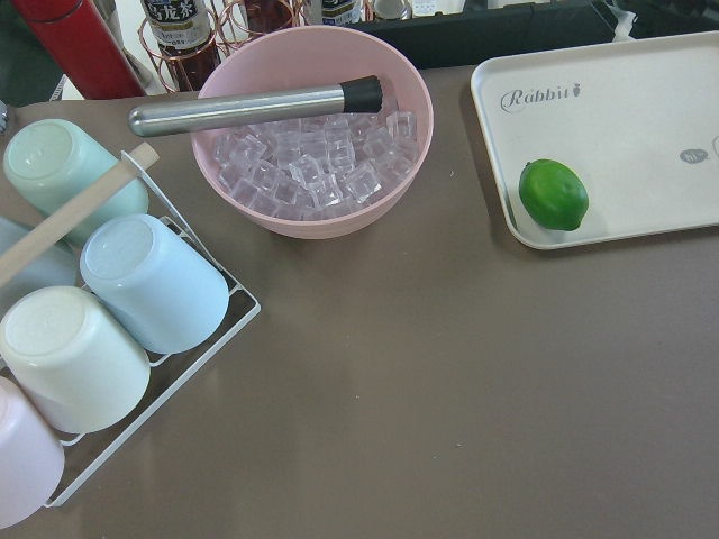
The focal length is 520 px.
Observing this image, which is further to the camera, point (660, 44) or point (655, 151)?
point (660, 44)

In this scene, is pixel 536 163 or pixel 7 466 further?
pixel 536 163

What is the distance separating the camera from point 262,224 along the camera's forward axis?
417 mm

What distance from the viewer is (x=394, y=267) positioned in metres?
0.475

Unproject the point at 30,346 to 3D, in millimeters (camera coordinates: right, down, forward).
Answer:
(-184, 41, 292)

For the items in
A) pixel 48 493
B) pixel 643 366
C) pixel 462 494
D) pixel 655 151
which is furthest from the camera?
pixel 655 151

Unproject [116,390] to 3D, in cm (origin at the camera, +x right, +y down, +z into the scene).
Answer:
(-15.5, 7.5, 33.1)

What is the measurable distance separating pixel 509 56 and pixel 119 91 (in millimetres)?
416

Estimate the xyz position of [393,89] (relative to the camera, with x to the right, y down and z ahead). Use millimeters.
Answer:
(30, -163, 466)

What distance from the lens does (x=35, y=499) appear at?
1.059 feet

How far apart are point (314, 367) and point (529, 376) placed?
0.181m

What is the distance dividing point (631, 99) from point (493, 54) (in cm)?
14.7

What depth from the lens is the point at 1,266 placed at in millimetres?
299

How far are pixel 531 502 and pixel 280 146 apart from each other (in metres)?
0.353

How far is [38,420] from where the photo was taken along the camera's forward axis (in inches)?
12.47

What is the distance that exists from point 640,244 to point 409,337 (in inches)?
9.10

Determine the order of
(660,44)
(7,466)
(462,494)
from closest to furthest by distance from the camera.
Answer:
(7,466) → (462,494) → (660,44)

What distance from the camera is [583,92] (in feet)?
1.745

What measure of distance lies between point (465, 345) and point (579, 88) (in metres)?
0.297

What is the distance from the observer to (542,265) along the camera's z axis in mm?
473

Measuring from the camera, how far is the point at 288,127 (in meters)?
0.457

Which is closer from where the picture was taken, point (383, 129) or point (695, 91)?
point (383, 129)

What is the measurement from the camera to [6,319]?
0.982 ft
